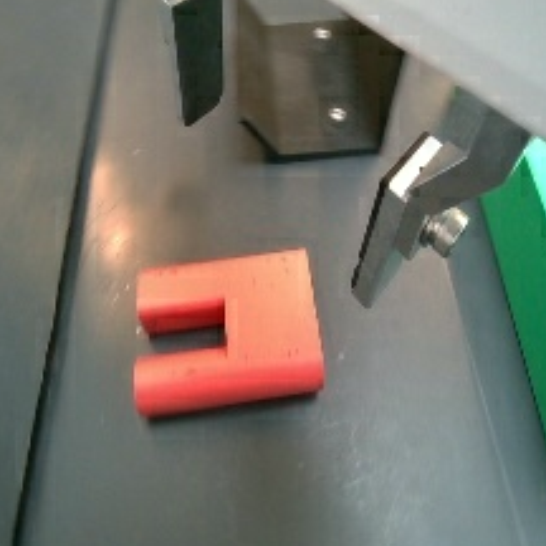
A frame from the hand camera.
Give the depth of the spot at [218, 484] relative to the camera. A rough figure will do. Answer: About 8 in.
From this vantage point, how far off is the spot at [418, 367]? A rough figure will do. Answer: About 9 in.
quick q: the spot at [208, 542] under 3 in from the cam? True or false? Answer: False.
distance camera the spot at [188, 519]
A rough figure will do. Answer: About 8 in.
